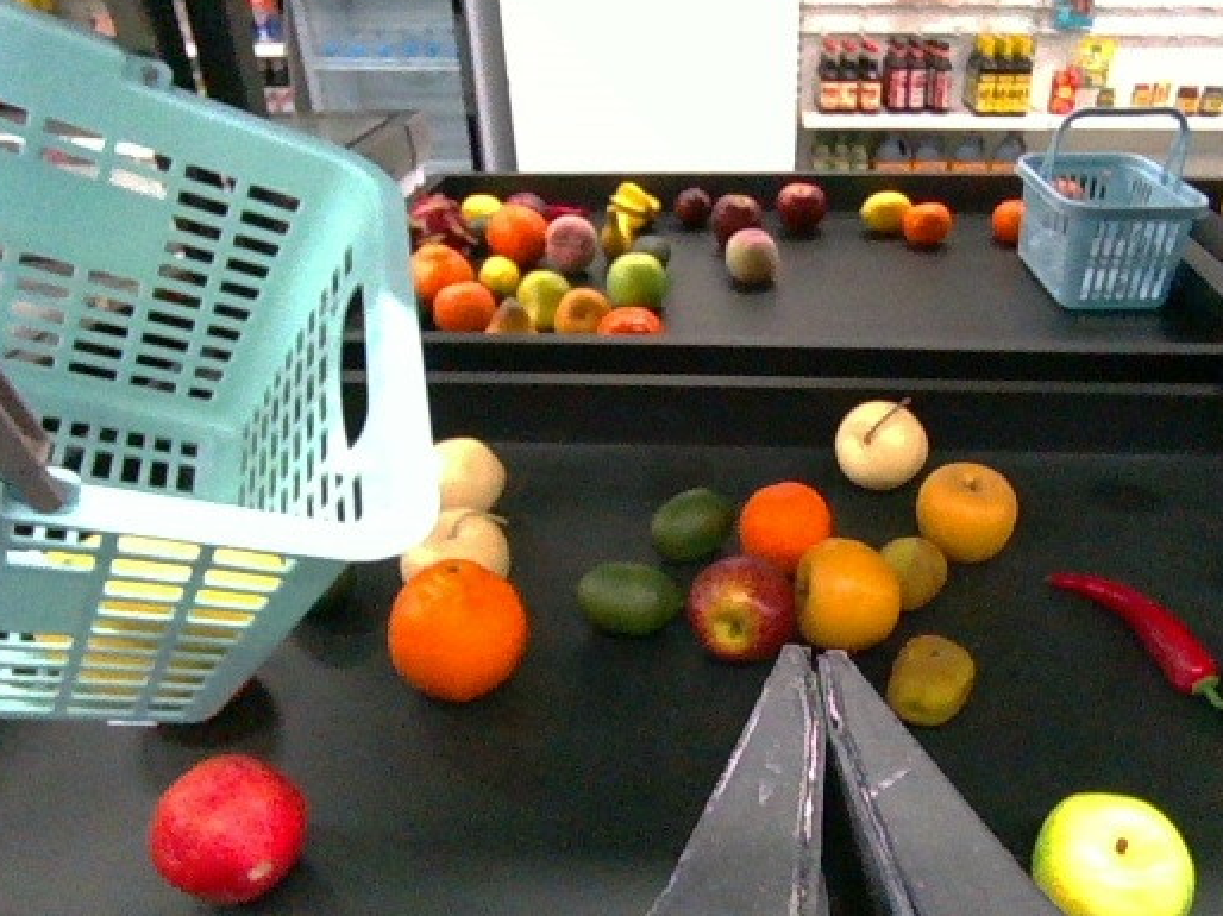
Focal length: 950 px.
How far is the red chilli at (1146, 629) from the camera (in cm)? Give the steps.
True span ≈ 13.9 cm
Opposite edges: (1080, 574), (1216, 686)
Span in the image = √((1216 − 1080)² + (686 − 574)²) = 176 px
Depth = focal length × true span ÷ span in the image = 950 × 13.9 ÷ 176 = 75.0 cm
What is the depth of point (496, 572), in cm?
73.7
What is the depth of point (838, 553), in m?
0.72
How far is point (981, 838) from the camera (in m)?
0.07
